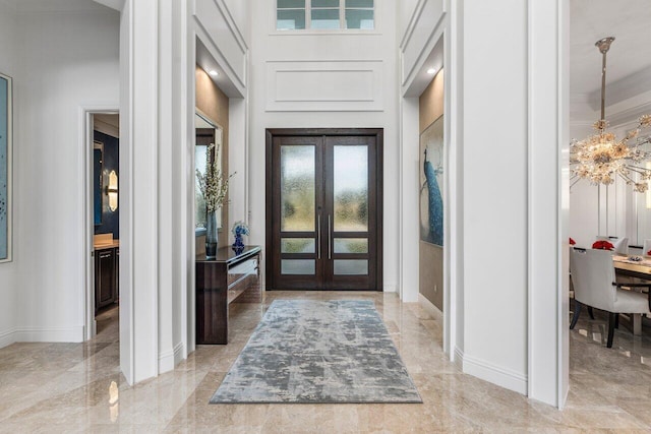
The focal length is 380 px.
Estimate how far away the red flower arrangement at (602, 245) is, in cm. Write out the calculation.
Opposite edges: (592, 244), (613, 246)
Physical size ≈ 26.6 cm
Apparent size = sqrt((613 - 592)^2 + (246 - 244)^2) = 21 px
Distance from the camera = focal length * physical size / apparent size = 380 * 26.6 / 21 = 481.3 cm
